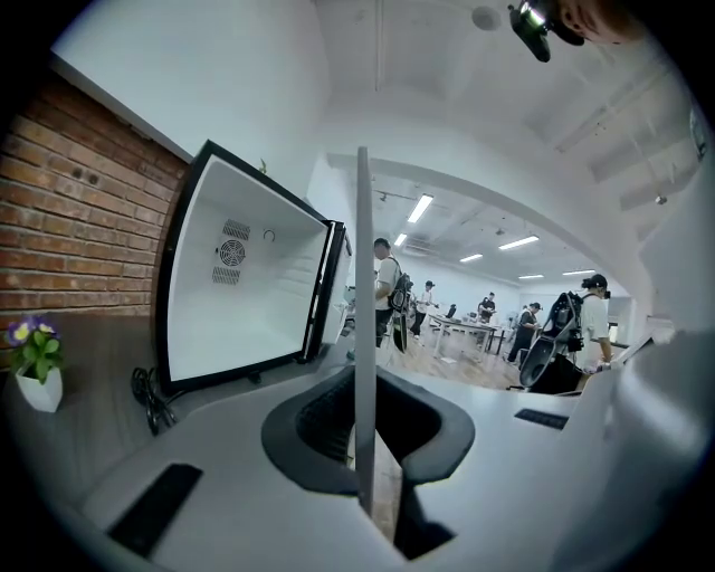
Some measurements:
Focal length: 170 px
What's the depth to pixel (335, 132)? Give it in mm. ~1217 millimetres
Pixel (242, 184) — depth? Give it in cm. ~28.1 centimetres
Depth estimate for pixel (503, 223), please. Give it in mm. ~2836 millimetres
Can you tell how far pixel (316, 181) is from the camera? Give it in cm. ~122.6 centimetres
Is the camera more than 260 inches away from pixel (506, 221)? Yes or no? no
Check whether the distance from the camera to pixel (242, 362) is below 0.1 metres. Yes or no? no
